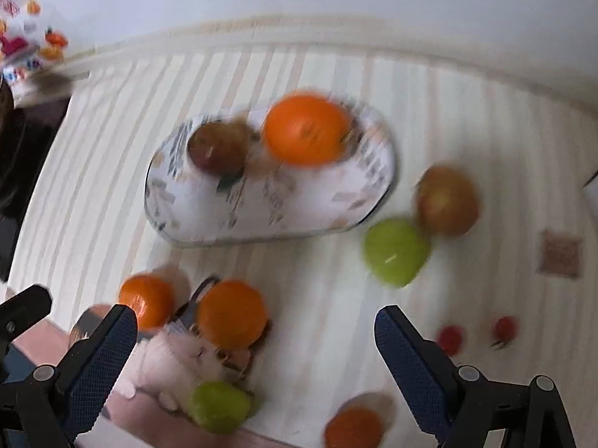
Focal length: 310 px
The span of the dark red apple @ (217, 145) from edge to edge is 6.4 centimetres.
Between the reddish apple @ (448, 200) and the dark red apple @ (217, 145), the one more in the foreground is the reddish apple.
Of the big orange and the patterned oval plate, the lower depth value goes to the big orange.
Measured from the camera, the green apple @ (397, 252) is 23.7 centimetres away.
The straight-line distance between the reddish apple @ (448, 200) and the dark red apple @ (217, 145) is 22.1 centimetres.
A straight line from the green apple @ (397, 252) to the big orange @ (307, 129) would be 13.1 centimetres long.
